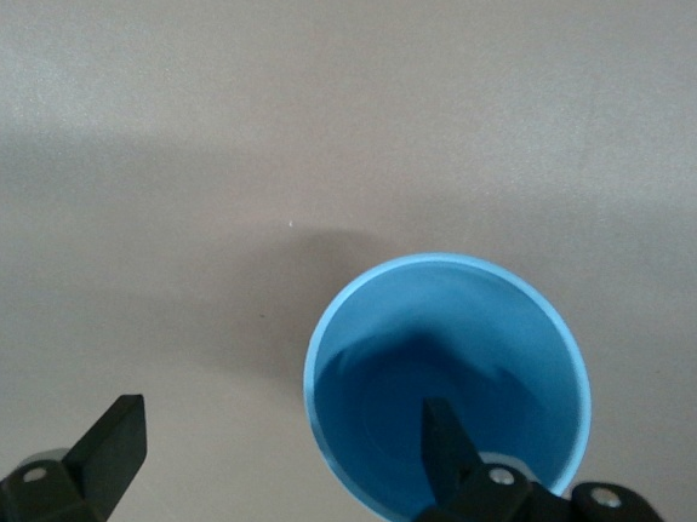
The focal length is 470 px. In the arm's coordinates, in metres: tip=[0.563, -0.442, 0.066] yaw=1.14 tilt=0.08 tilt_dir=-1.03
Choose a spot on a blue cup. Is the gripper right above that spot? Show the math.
Blue cup: pixel (428, 326)
Spot straight below the gripper: (299, 347)
Error right in the image ≈ 0.055 m
Error up in the image ≈ 0.025 m
Image right, in the arm's axes = (cos(yaw), sin(yaw)) = (cos(1.14), sin(1.14)) = (0.418, 0.909)
Image up, in the arm's axes = (-sin(yaw), cos(yaw)) = (-0.909, 0.418)
Move = error right · image right + error up · image up = 0.055 · (0.418, 0.909) + 0.025 · (-0.909, 0.418) = (0.000, 0.060) m
Target = tip + move = (0.563, -0.442) + (0.000, 0.060) = (0.563, -0.382) m
Length of the move = √(0.000² + 0.060²) = 0.060 m
Lined up (within 0.02 m)? 0.060 ≥ 0.02, so no
